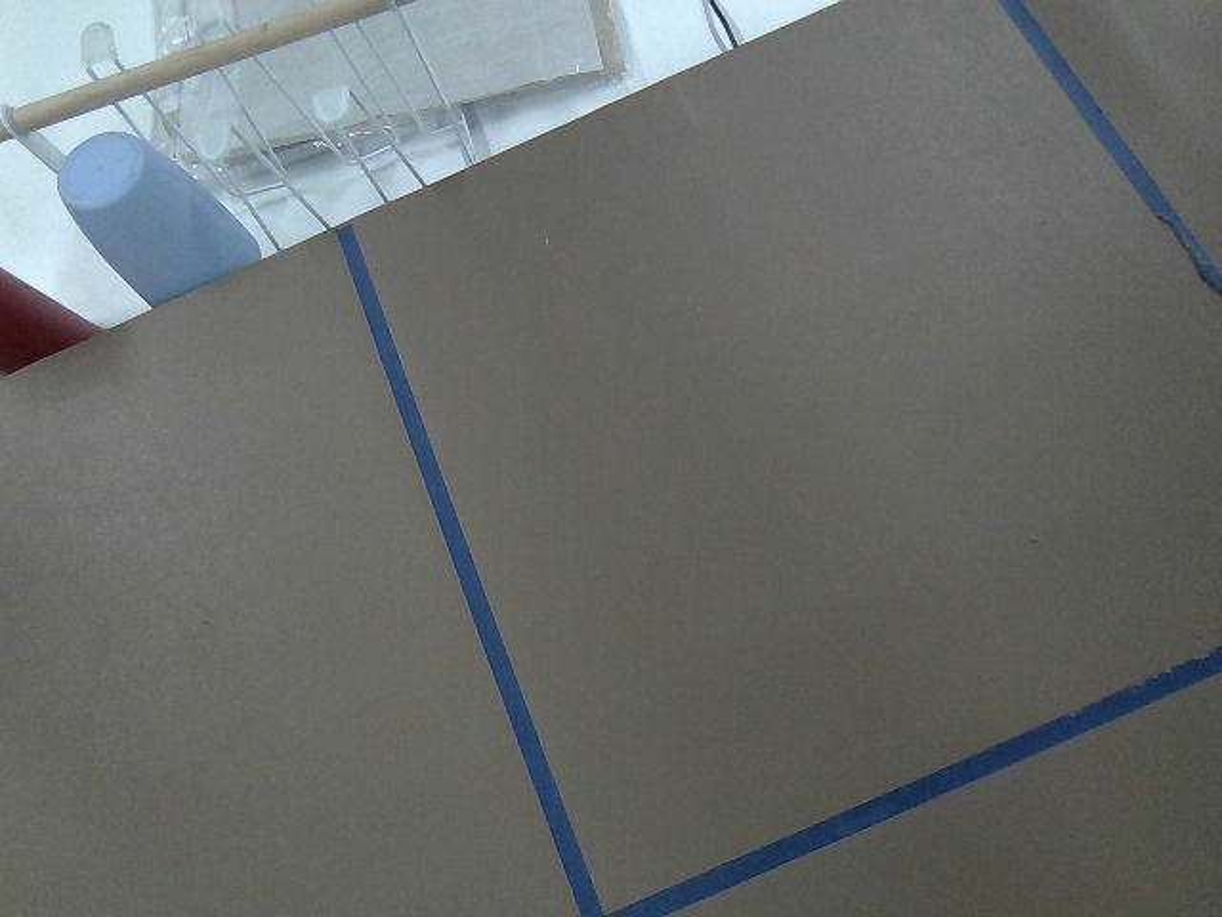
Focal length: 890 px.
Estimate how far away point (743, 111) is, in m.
0.508
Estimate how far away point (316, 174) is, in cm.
62.6
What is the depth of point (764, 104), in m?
0.508
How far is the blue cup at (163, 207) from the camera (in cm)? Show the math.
Real size ~ 6.7 cm
Edges: (109, 261), (193, 178)
Size in the image = sqrt((193 - 109)**2 + (261 - 178)**2) = 118 px
Distance = focal length * real size / size in the image = 890 * 6.7 / 118 = 50.5 cm
